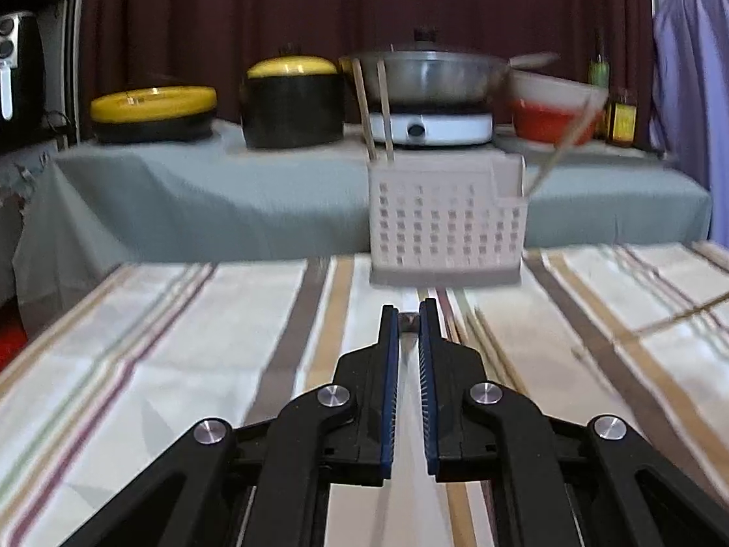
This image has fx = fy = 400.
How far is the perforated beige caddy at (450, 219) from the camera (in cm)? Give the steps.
True size ≈ 18.0 cm
Edge pixels: (370, 221), (526, 218)
Size in pixels = sqrt((526 - 370)^2 + (221 - 218)^2) = 156 px
Depth = focal length * true size / size in pixels = 400 * 18.0 / 156 = 46.2 cm
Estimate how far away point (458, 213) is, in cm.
44.2
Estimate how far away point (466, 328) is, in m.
0.38
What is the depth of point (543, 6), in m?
1.01
